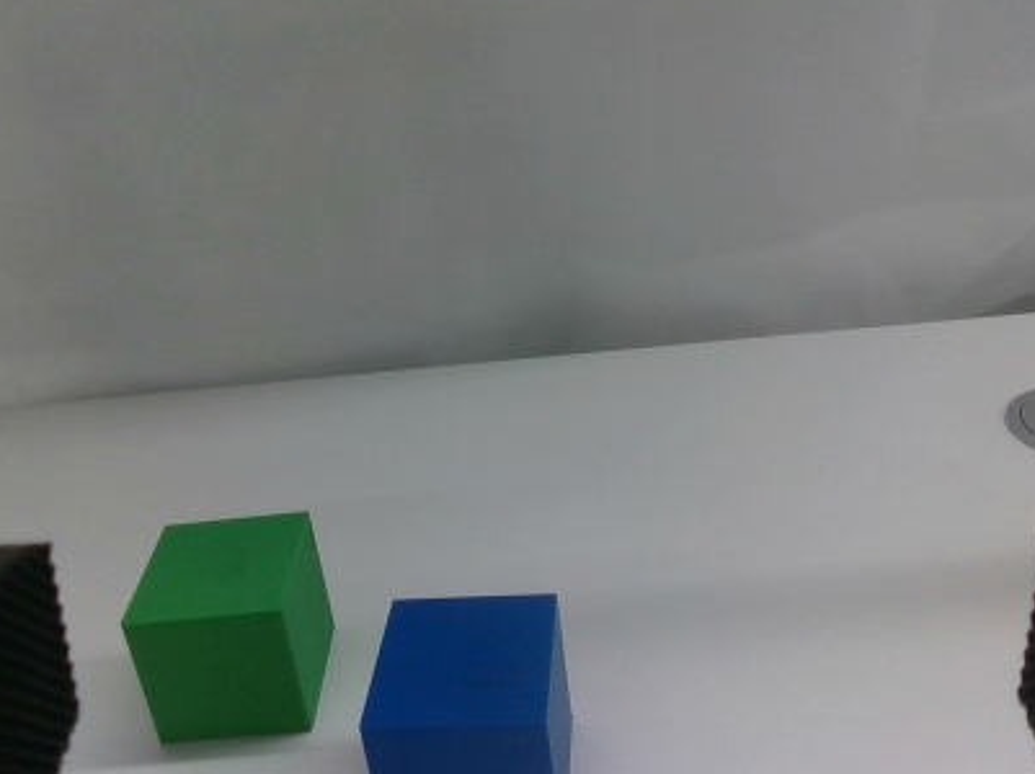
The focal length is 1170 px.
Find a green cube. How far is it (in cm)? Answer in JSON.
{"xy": [223, 625], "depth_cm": 35.7}
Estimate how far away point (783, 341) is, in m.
0.573
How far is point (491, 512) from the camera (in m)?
0.475
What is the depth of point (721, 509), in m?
0.459
